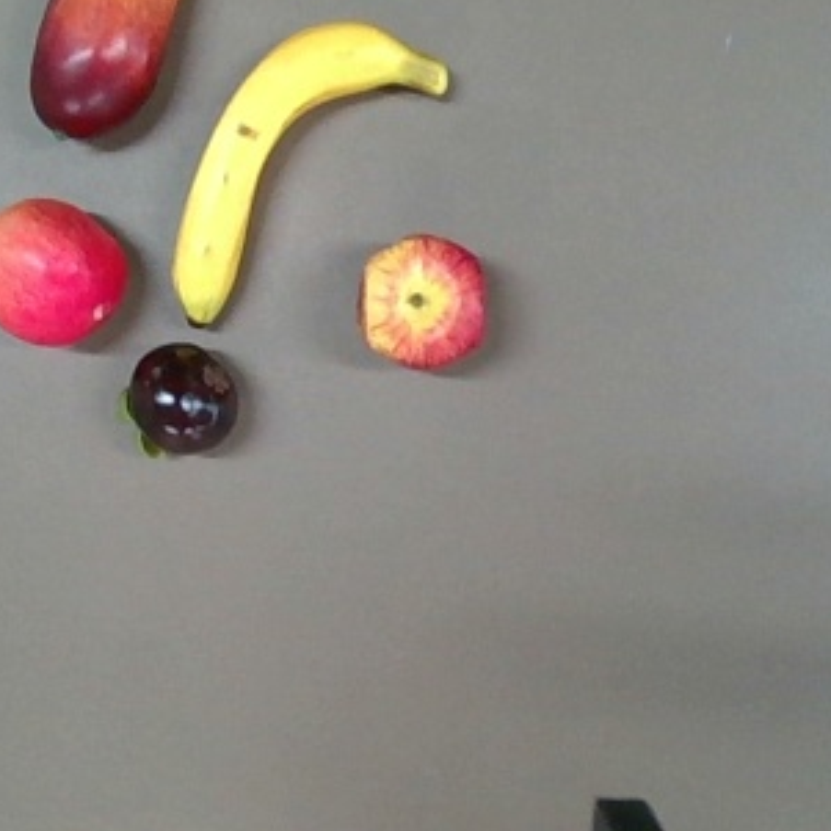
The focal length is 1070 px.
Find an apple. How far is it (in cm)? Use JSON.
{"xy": [426, 302], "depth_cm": 53.6}
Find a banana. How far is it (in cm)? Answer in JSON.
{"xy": [263, 139], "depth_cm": 56.5}
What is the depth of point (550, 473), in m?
0.604
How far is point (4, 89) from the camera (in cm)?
60.7
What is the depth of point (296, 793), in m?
0.634
